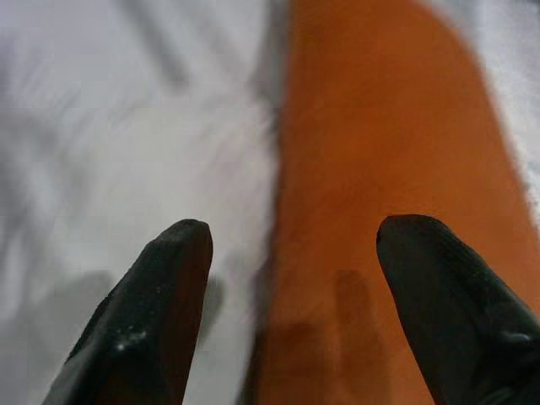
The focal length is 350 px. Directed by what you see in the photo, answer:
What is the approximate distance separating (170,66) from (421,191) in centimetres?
19.6

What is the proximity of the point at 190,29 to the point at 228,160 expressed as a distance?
14.4 cm

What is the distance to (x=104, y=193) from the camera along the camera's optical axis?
6.22 inches

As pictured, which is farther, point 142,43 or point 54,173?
point 142,43

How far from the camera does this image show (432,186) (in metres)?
0.193

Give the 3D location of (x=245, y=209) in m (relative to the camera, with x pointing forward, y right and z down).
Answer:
(0.193, -0.016, 0.004)

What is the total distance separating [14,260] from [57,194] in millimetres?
35

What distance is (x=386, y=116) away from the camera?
8.61 inches

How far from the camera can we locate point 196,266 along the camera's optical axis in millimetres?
84

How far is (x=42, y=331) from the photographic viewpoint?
14.7cm

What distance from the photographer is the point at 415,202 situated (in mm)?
187

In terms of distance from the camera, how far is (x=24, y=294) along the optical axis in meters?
0.150

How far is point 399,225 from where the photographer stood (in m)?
0.090

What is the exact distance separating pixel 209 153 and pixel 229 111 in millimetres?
70

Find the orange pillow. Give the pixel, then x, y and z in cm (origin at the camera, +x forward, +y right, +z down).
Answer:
(380,152), at (20.4, 6.3, -3.0)

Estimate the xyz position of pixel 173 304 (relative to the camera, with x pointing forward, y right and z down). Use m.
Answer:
(0.065, -0.019, 0.019)

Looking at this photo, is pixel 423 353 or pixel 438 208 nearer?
pixel 423 353

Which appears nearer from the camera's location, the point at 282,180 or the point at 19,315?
the point at 19,315
